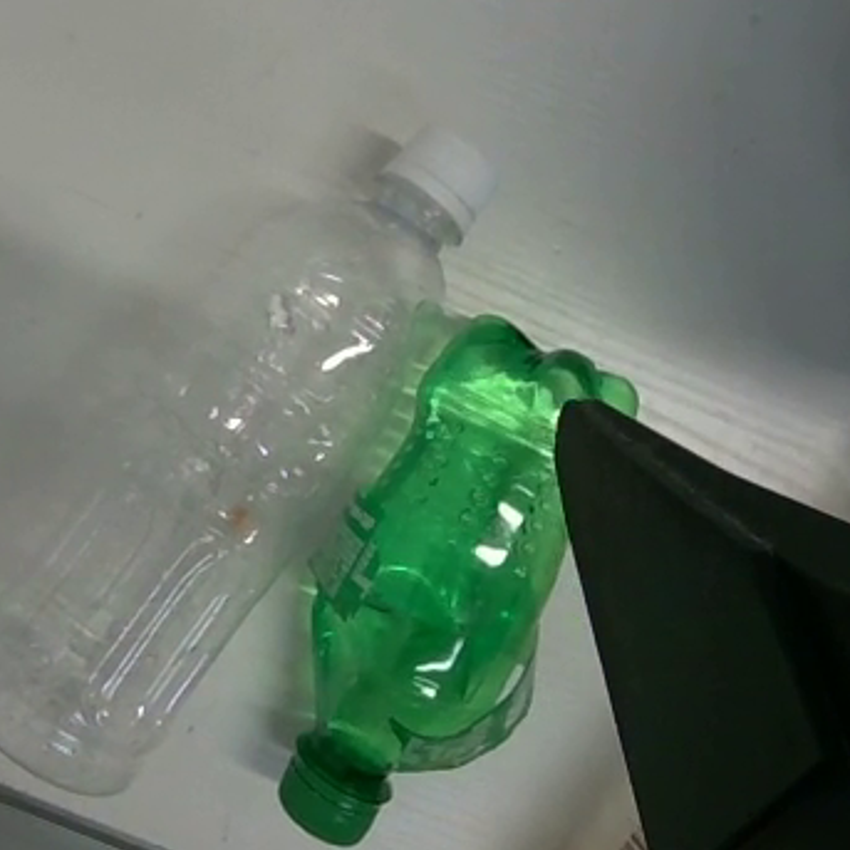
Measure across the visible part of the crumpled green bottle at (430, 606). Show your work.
True size ≈ 15.5 cm
Edges: (343, 846), (528, 339)
Size in the image = √((528 - 343)² + (846 - 339)²) = 540 px
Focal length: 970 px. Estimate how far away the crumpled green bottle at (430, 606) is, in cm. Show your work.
Distance from the camera = focal length · true size / size in the image = 970 · 15.5 / 540 = 27.8 cm
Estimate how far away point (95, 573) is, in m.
0.304
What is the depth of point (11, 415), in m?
0.306
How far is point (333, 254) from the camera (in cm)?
31.4
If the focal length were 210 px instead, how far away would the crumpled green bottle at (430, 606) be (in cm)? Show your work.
Distance from the camera = focal length · true size / size in the image = 210 · 15.5 / 540 = 6.0 cm
